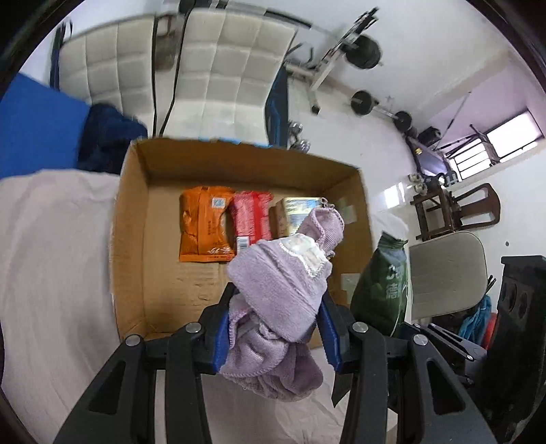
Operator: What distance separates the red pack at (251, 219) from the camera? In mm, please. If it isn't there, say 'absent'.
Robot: Approx. 345 mm
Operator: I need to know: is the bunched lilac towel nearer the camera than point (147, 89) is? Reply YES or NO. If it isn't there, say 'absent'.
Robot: YES
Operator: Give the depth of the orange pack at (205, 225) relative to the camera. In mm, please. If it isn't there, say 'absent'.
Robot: Approx. 316 mm
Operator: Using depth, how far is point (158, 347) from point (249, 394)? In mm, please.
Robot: Approx. 338 mm
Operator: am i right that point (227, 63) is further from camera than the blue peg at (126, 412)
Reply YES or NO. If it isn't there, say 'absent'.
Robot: absent
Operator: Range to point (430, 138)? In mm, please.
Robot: Approx. 2211 mm
